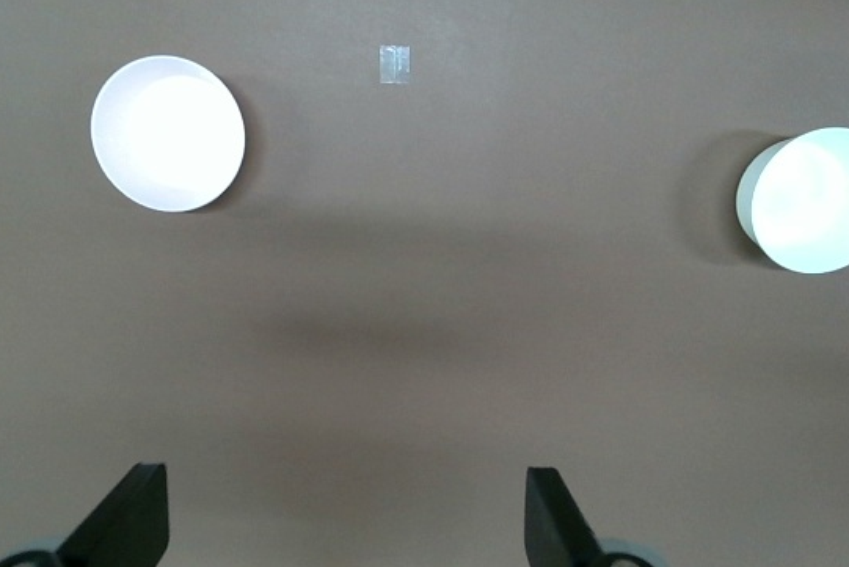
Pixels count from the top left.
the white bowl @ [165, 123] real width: 11.7 centimetres
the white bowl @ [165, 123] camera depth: 50.7 centimetres
